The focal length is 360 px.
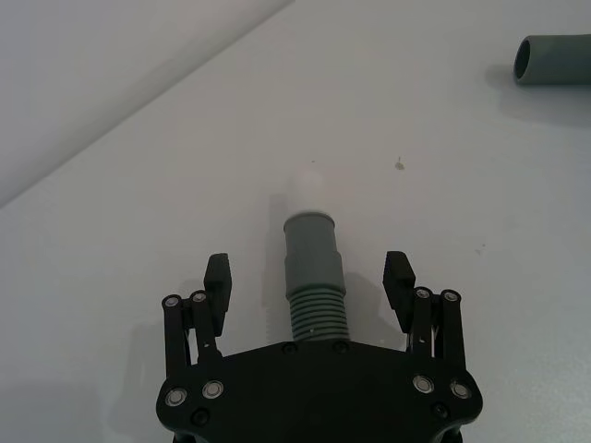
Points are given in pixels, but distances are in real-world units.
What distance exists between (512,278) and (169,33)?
0.278 metres

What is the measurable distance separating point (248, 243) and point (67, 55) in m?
0.172

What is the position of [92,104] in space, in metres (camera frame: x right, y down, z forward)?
(-0.141, -0.083, 0.252)

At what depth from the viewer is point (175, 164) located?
0.219 meters

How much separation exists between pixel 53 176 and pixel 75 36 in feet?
0.294

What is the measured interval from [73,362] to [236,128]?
153mm

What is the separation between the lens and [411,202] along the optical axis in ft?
0.630

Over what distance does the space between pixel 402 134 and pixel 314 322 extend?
13.0 cm

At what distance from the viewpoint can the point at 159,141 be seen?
0.229 m

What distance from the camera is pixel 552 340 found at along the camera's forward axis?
15.3cm

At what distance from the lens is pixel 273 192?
20.3 centimetres

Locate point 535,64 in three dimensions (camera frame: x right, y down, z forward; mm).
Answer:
(151, -100, 226)

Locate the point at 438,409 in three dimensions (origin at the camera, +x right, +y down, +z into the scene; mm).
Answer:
(36, 47, 90)

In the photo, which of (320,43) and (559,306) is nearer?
(559,306)

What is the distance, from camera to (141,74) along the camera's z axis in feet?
0.882

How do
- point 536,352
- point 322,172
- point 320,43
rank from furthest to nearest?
point 320,43 > point 322,172 > point 536,352

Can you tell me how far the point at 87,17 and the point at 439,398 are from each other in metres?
0.274

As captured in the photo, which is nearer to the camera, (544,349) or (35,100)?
(544,349)

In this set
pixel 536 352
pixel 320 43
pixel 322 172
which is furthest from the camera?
pixel 320 43

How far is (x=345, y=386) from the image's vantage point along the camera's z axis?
0.094 m

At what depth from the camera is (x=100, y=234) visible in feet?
0.645

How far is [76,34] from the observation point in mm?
225
